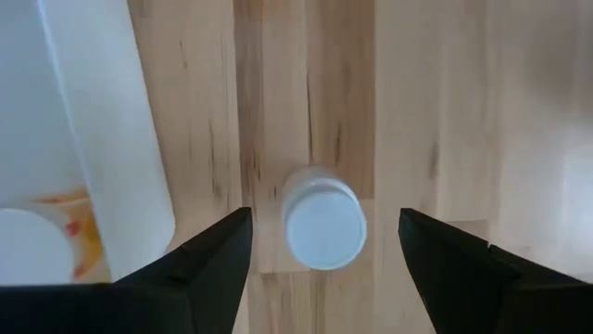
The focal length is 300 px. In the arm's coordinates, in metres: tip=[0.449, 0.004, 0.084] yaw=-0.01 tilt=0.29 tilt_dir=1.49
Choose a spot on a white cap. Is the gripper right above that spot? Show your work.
White cap: at (324, 216)
Where the gripper would land: (325, 209)
Error right in the picture ≈ -0.001 m
Error up in the picture ≈ -0.003 m
Picture right, in the arm's axes = (cos(yaw), sin(yaw)) = (cos(-0.01), sin(-0.01)) = (1.000, -0.010)
Picture up, in the arm's axes = (-sin(yaw), cos(yaw)) = (0.010, 1.000)
Move = error right * picture right + error up * picture up = -0.001 * (1.000, -0.010) + (-0.003) * (0.010, 1.000) = (-0.001, -0.003) m
Goal = tip + move = (0.449, 0.004) + (-0.001, -0.003) = (0.448, 0.001) m
Length of the move = sqrt((-0.001)^2 + (-0.003)^2) = 0.003 m
Lined up (within 0.02 m)? 0.003 < 0.02, so yes
